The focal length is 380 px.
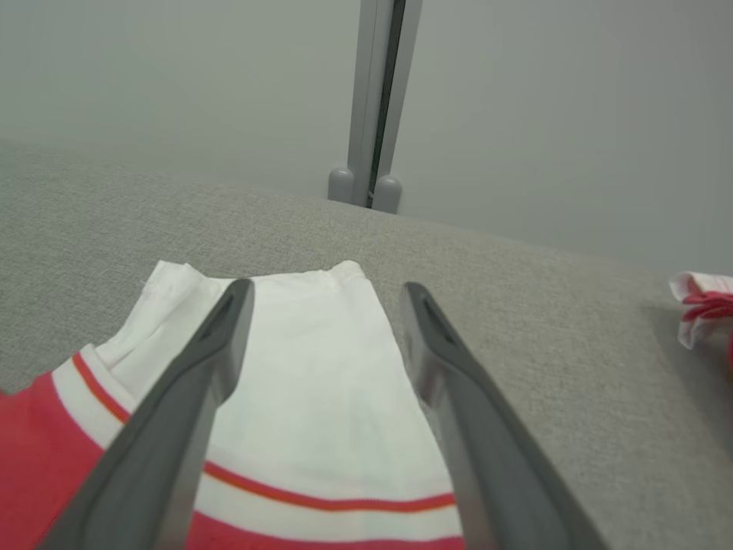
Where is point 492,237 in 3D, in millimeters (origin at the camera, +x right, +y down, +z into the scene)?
(92, -28, 286)

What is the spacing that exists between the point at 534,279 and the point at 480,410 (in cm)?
19.0

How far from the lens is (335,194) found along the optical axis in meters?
0.588

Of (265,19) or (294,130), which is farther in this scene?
(294,130)

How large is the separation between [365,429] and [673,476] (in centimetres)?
12.4

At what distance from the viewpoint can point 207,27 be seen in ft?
1.531

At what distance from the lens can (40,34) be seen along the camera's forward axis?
51.5cm

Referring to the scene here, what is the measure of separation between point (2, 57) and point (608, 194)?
0.973 meters

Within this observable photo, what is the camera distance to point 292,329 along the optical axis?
17.1 centimetres

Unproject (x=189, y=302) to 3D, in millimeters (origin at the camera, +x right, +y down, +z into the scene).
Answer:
(-77, 12, 156)

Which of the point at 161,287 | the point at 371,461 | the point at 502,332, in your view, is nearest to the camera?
the point at 371,461

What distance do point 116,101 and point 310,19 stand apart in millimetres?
363

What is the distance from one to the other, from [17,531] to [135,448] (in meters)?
0.091

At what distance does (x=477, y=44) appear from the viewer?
0.429m

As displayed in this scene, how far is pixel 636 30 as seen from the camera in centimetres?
39.1

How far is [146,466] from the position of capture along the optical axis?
0.054m

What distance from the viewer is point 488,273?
241 mm

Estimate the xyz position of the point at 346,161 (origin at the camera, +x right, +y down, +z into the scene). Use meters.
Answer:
(-0.031, -0.170, 0.557)

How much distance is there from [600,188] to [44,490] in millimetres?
596

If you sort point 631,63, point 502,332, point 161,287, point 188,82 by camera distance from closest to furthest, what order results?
point 161,287
point 502,332
point 631,63
point 188,82

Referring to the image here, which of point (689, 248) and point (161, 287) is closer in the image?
point (161, 287)

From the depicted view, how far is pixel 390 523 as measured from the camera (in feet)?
0.389

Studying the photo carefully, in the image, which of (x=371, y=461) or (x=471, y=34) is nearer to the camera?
(x=371, y=461)
